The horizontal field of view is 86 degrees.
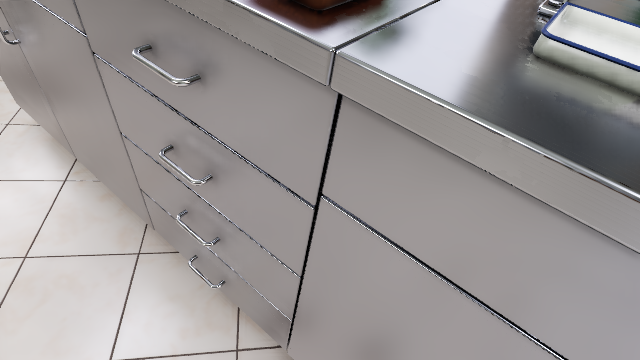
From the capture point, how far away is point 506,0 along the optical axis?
42.0 cm

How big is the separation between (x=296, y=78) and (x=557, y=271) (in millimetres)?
276

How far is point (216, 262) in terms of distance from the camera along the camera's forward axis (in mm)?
784

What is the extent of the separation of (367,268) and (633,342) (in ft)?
0.798

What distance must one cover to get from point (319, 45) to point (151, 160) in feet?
1.823

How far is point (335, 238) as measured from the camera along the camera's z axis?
433 millimetres

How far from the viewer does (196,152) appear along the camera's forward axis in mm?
551

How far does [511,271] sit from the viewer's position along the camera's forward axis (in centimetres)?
29.3

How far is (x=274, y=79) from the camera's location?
35.1cm

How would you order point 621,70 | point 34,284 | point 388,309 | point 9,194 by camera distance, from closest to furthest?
point 621,70
point 388,309
point 34,284
point 9,194

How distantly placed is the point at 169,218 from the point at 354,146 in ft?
2.144

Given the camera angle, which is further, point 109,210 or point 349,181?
point 109,210

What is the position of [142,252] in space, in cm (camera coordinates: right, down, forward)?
(-54.3, 22.2, 104.7)

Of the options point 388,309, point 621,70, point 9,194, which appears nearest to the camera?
point 621,70

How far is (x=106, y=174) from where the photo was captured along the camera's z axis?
992 millimetres

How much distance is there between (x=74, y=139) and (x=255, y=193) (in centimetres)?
82.3

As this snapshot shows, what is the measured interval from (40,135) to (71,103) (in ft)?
2.216

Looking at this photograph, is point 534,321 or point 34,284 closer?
point 534,321

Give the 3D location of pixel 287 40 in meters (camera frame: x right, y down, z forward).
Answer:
(-0.027, -0.116, 0.285)

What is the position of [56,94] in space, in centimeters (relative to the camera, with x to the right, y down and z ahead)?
(-67.8, -22.0, 88.0)

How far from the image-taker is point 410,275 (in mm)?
379

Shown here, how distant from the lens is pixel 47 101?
978 millimetres

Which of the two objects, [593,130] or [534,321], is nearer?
[593,130]
